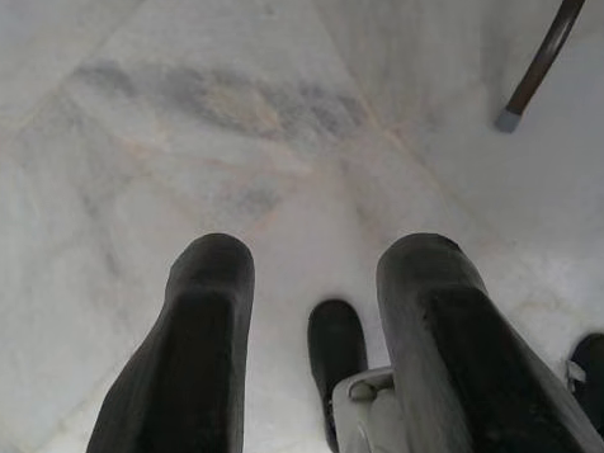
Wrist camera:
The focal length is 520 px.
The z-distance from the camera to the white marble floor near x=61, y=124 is 634 mm.
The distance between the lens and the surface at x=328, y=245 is 628 mm.
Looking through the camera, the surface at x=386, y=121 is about 635 mm away.
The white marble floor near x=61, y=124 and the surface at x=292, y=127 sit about 292 mm from each other.
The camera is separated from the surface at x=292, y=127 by 634 mm.
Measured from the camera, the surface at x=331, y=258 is 628 mm away.
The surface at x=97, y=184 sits 630 mm from the camera.
